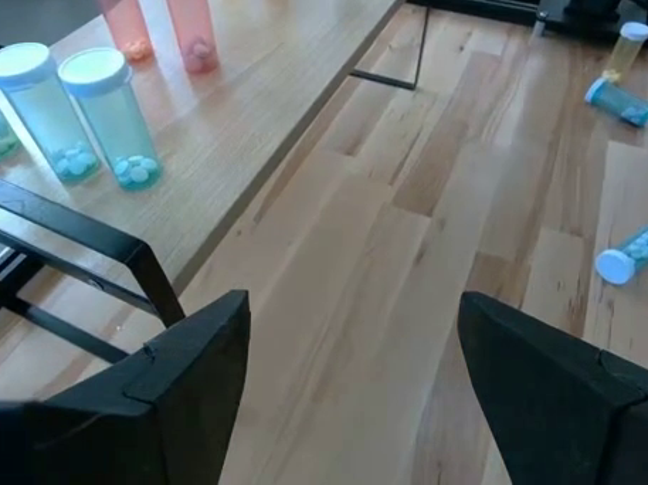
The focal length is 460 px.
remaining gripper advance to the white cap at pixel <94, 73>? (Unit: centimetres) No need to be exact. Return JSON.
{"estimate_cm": 11}
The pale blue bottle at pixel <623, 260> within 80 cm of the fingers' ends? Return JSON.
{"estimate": true}
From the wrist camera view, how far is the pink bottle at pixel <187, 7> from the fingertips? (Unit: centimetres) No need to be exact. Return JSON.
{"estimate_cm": 22}
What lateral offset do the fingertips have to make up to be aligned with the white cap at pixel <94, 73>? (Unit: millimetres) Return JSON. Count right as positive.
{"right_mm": -106}
